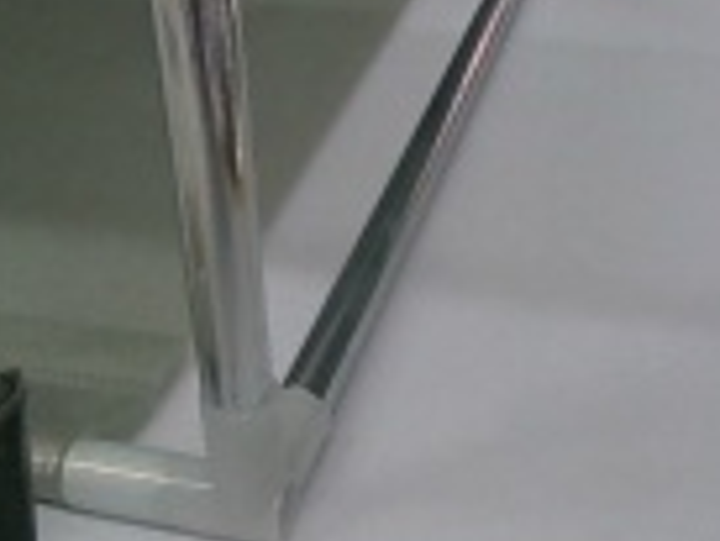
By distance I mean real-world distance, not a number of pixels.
Question: So how far is point <402, 438> from point <107, 517>? A rough figure will do.
Answer: 5cm.

Question: So how far is point <249, 512> from point <680, 81>? A rough figure will do.
Answer: 20cm.

Question: So how far is point <13, 349> from point <139, 443>? A rough figure will do.
Answer: 5cm.

Question: distance camera point <402, 438>
A rough figure will do.
Answer: 19cm.

Question: Does the camera see point <680, 81> at a greater distance than point <691, 249>?
Answer: Yes.

Question: How far away from the viewer does point <249, 512> sit? A rough figure will do.
Answer: 17cm.

Question: Point <139, 443> is how far from the camera? A rough figure will do.
Answer: 18cm.

